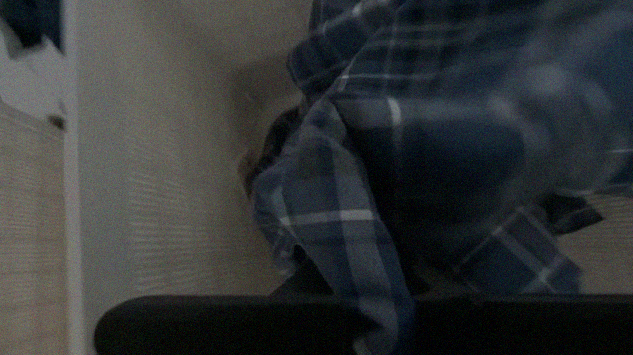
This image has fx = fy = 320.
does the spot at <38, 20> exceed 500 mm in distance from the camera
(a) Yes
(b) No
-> b
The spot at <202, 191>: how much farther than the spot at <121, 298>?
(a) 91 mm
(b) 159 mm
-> a
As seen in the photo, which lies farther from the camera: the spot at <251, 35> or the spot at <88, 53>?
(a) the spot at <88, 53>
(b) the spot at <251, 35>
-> b
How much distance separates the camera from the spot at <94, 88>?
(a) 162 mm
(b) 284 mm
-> a
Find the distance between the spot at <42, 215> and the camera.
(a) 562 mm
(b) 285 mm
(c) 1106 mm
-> b
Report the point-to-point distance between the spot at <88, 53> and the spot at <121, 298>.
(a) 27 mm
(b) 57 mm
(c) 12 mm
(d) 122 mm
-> d
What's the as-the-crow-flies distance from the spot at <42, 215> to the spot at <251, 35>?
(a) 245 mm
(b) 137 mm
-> a
